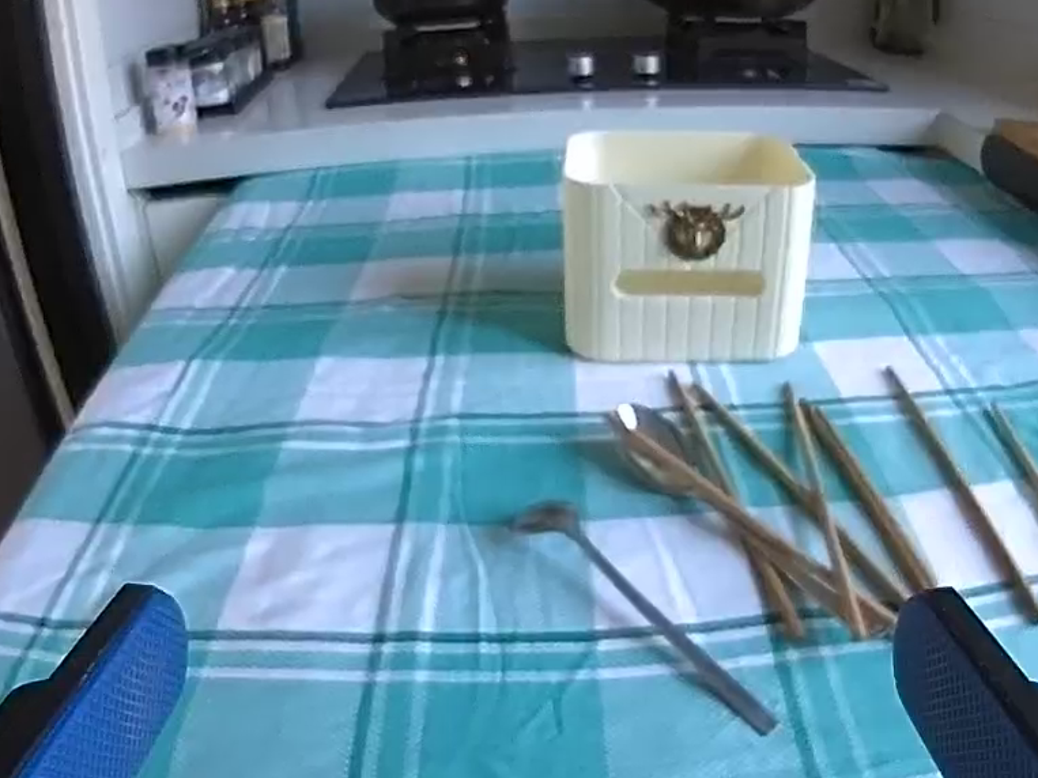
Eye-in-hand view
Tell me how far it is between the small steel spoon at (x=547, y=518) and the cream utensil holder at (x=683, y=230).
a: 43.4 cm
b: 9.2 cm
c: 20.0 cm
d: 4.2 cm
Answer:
c
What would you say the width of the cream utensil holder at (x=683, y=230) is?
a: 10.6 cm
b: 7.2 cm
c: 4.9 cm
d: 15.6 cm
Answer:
d
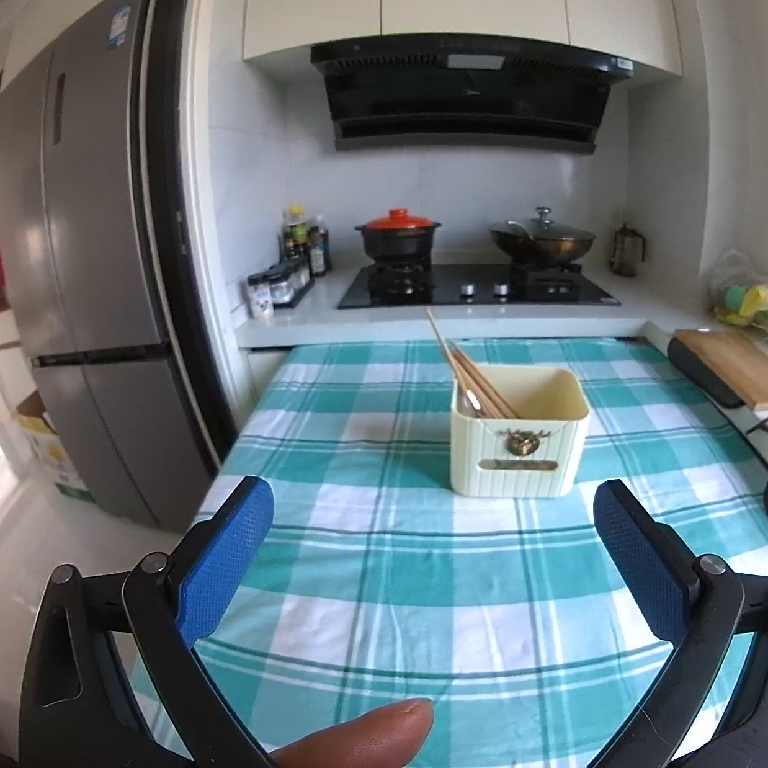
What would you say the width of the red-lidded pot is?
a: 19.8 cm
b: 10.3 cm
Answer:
a
